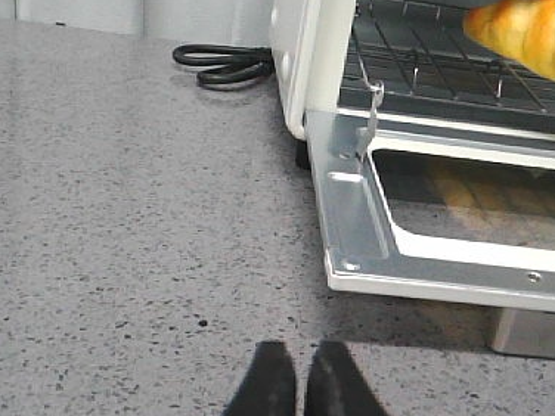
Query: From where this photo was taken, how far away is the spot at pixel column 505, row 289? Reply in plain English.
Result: The estimated depth of the spot at pixel column 505, row 289 from the camera is 0.276m.
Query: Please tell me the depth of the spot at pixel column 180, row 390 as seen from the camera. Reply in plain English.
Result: The distance between the lens and the spot at pixel column 180, row 390 is 0.256m.
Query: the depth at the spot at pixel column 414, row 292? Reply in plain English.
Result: The spot at pixel column 414, row 292 appears at a camera distance of 0.273m.
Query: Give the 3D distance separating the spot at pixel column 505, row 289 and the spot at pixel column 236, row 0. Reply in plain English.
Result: From the spot at pixel column 505, row 289 to the spot at pixel column 236, row 0 it is 0.439m.
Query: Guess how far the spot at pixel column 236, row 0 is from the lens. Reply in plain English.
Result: The estimated depth of the spot at pixel column 236, row 0 from the camera is 0.638m.
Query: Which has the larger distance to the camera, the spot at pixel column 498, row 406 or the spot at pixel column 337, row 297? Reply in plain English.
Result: In this photo, of the spot at pixel column 498, row 406 and the spot at pixel column 337, row 297, the more distant one is the spot at pixel column 337, row 297.
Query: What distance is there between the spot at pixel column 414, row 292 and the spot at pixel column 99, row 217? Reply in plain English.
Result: The Euclidean distance from the spot at pixel column 414, row 292 to the spot at pixel column 99, row 217 measures 0.162m.
